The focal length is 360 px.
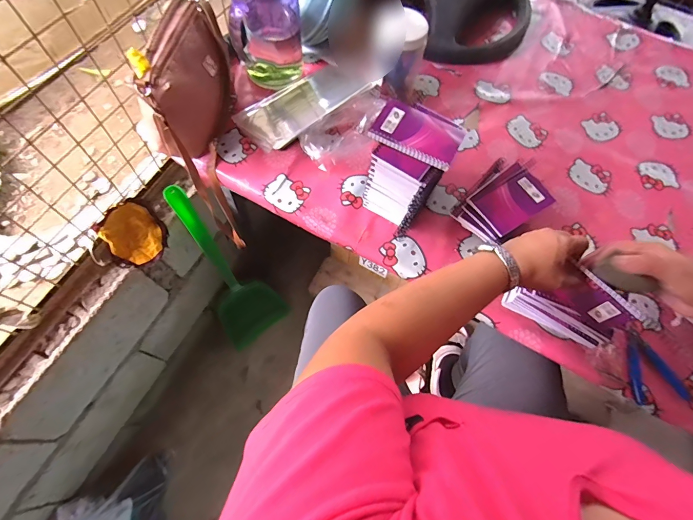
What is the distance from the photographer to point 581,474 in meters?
0.240

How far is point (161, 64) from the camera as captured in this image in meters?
0.571

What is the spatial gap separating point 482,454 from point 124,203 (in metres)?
0.850

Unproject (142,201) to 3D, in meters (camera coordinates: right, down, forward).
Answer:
(-0.479, -0.138, 0.844)

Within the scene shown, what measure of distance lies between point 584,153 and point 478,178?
23.3 cm

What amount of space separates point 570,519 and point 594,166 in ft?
2.404

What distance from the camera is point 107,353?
0.848 metres

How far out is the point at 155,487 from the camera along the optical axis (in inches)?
40.93

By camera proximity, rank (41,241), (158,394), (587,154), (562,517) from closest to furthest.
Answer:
(562,517)
(41,241)
(587,154)
(158,394)

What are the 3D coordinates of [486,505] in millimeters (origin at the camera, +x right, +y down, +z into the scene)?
(68, 120, 177)

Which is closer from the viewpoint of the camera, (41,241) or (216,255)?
(41,241)

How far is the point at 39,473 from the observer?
0.818 meters

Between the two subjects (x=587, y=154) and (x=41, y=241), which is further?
(x=587, y=154)

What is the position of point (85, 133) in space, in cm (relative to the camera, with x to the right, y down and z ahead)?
(-46.6, -22.6, 64.2)

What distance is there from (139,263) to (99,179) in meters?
0.202

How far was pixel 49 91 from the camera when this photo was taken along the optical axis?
562 millimetres

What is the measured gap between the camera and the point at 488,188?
2.059ft

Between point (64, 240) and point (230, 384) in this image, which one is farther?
point (230, 384)

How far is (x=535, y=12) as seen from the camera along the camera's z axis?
0.906m

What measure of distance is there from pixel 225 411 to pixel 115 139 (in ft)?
2.689

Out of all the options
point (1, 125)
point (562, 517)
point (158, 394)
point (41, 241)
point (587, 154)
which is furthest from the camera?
point (158, 394)

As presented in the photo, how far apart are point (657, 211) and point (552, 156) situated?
21.6 cm

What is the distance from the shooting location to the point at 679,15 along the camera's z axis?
4.578 feet
